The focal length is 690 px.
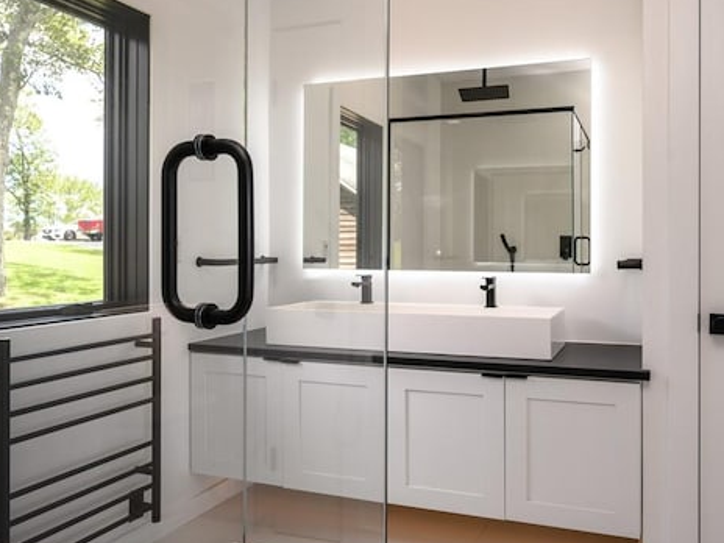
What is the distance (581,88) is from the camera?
3.05m

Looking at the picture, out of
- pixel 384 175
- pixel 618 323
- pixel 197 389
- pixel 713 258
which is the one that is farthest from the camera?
pixel 618 323

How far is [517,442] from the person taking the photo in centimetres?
258

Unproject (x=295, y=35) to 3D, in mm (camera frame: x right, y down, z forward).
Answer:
(-118, -421, 1235)

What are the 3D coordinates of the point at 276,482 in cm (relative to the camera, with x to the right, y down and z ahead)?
(-15, 37, 121)

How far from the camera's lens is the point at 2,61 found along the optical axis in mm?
1462

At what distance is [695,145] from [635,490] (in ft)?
4.06

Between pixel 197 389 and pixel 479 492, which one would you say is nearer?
pixel 197 389

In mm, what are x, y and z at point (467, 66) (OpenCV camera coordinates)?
(501, -974, 3268)

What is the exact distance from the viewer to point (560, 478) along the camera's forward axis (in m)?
2.52

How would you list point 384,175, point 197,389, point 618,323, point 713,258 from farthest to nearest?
point 618,323
point 713,258
point 384,175
point 197,389

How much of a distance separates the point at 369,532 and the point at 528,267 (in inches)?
80.2

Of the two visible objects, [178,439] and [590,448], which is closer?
[178,439]

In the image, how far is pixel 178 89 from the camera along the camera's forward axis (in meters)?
1.22

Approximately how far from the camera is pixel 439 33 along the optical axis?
10.9ft

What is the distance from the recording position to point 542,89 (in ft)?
10.2

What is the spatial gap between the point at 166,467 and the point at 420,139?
241 cm

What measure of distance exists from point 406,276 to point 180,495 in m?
2.24

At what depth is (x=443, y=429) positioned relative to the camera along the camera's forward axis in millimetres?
2691

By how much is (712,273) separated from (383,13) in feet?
5.27

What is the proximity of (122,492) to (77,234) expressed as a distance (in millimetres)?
510

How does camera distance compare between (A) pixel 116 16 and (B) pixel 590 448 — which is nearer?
(A) pixel 116 16

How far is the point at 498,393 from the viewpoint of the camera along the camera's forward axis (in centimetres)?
261
